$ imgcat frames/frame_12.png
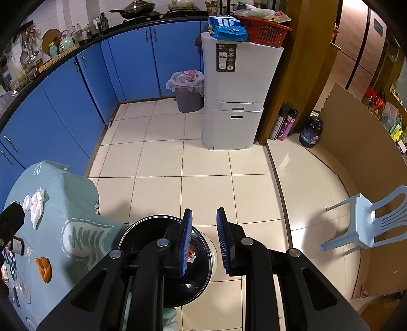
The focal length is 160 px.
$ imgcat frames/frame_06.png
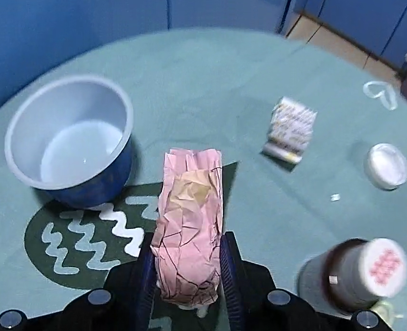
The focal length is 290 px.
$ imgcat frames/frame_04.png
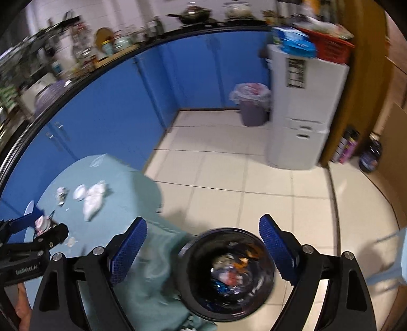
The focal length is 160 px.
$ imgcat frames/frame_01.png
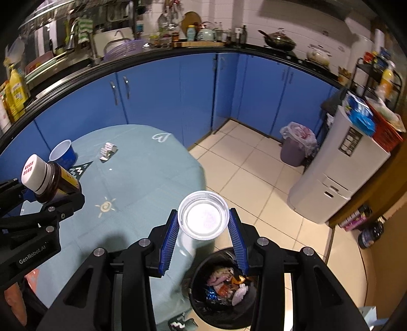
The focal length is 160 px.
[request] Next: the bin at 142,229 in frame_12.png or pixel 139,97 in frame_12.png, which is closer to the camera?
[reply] The bin at 142,229 in frame_12.png, by the look of it.
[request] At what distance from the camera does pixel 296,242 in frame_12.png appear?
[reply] About 686 mm.
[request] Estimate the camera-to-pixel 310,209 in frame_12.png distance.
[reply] 781 mm or so.
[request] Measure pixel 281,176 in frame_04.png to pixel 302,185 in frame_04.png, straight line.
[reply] I get 149 mm.
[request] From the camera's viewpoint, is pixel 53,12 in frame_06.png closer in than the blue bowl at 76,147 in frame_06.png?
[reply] no
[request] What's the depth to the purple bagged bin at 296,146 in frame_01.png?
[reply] Looks like 1057 mm.
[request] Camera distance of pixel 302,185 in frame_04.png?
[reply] Roughly 854 mm.
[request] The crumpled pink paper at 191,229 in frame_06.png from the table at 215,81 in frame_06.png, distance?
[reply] I get 187 mm.
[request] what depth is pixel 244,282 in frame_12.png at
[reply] Estimated at 626 mm.
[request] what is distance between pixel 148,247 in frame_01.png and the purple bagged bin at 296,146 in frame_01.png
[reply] About 1268 mm.
